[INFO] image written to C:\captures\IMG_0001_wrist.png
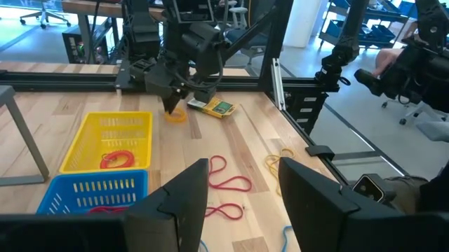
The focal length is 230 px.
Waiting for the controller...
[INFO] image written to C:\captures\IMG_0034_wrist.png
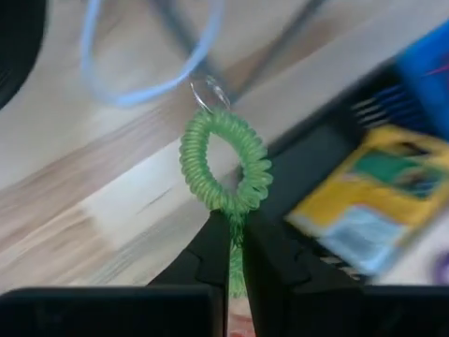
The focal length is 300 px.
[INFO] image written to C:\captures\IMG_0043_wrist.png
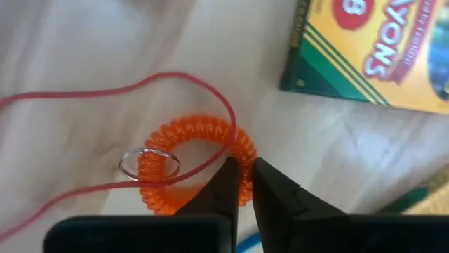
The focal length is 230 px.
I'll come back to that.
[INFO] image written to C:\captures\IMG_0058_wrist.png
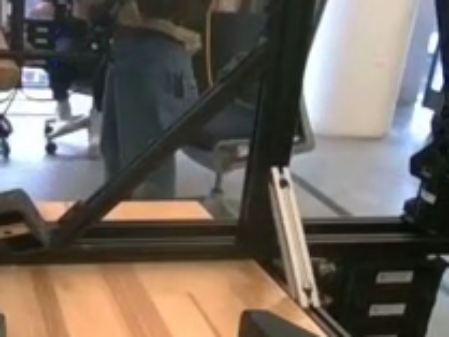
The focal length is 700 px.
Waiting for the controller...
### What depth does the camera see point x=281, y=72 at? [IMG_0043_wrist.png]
Approx. 9.5 cm

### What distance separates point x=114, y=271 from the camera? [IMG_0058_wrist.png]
Approx. 71.2 cm

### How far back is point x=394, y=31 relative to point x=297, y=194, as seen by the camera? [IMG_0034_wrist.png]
Approx. 4.6 cm

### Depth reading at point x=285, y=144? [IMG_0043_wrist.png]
Approx. 10.7 cm

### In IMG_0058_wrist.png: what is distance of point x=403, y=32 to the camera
Approx. 435.4 cm

